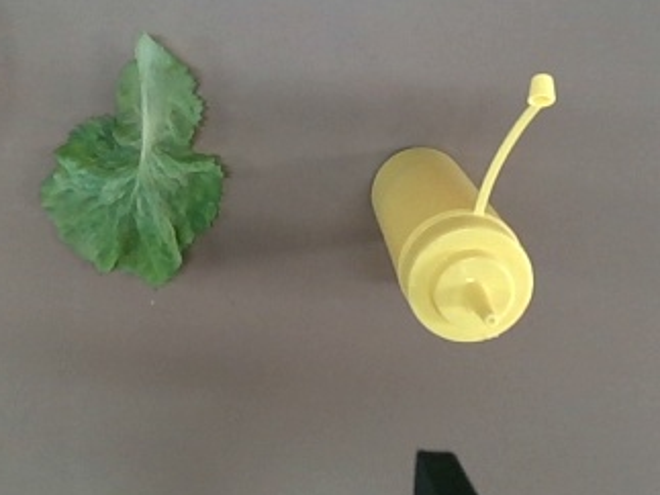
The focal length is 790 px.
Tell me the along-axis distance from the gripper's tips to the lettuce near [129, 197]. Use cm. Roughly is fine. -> 37 centimeters.
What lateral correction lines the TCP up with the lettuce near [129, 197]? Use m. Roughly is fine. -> Left by 0.06 meters.
